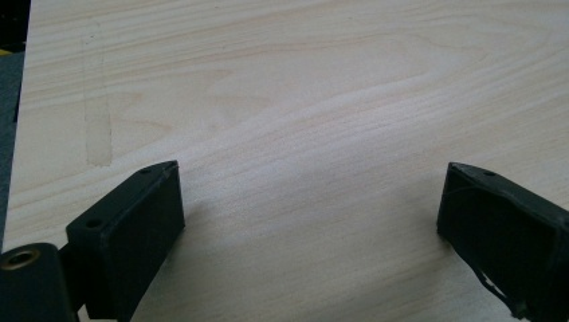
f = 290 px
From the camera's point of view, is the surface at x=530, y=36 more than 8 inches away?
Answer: No
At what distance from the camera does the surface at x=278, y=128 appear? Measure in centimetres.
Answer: 11.9 centimetres
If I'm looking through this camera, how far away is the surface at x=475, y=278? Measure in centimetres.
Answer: 8.3 centimetres
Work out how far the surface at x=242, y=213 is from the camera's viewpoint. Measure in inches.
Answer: 4.0 inches
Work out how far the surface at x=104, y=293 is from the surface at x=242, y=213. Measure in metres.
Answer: 0.049 metres
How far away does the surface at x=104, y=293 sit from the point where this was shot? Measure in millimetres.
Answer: 60 millimetres
